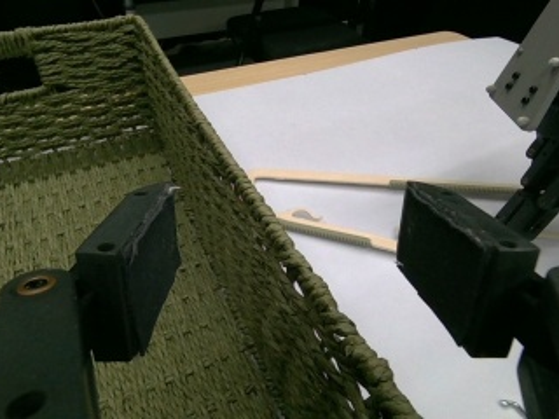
- How do the spot at pixel (x=262, y=48) and the spot at pixel (x=362, y=156) compare, which is closer to the camera?
= spot at pixel (x=362, y=156)
- How do the spot at pixel (x=519, y=140) and the spot at pixel (x=456, y=357) compare, which is closer to the camera?
= spot at pixel (x=456, y=357)
- How do the spot at pixel (x=329, y=102) and the spot at pixel (x=91, y=105) compare, which is closer to the camera?
= spot at pixel (x=91, y=105)
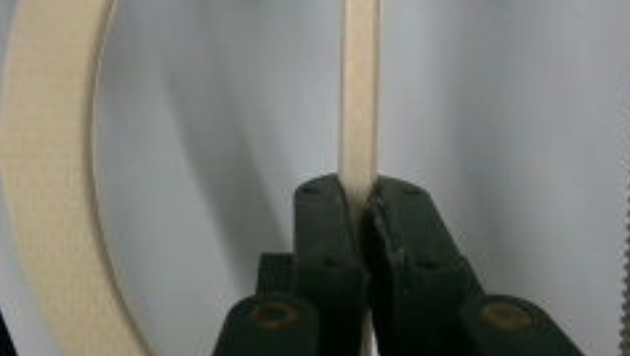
- How do the spot at pixel (x=503, y=349) and the spot at pixel (x=25, y=227) compare, which is closer to the camera?
= spot at pixel (x=503, y=349)
- How do the spot at pixel (x=543, y=288) and the spot at pixel (x=402, y=274) compare, which is closer to the camera?
= spot at pixel (x=402, y=274)
- How do the spot at pixel (x=248, y=144) and the spot at pixel (x=572, y=354) compare, which is closer to the camera?
= spot at pixel (x=572, y=354)
